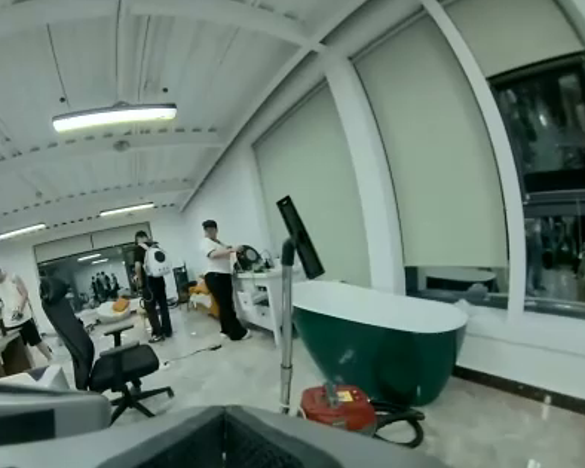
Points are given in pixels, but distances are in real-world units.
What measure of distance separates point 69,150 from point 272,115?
249.1cm

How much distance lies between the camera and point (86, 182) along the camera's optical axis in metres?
2.890

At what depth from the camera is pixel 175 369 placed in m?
1.671

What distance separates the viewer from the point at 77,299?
325.1cm

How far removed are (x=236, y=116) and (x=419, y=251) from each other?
2.583 m

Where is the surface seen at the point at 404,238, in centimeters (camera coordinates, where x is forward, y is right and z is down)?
(183.5, 90.0, 0.8)

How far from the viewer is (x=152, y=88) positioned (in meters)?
1.889

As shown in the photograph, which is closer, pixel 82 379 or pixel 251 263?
pixel 82 379

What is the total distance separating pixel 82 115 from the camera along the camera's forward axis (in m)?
1.371

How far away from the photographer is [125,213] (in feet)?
13.322

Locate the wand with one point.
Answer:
(287,339)

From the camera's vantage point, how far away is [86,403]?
0.063 m

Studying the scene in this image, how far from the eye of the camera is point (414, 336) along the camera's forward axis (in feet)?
3.372

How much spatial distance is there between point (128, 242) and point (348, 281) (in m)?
4.493

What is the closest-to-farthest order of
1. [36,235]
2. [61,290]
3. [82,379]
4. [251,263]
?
[82,379] → [61,290] → [251,263] → [36,235]

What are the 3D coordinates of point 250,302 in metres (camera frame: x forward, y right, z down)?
(2.159, -0.410, 0.681)

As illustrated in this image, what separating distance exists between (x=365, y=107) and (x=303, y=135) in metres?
0.811

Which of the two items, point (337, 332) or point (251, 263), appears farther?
point (251, 263)
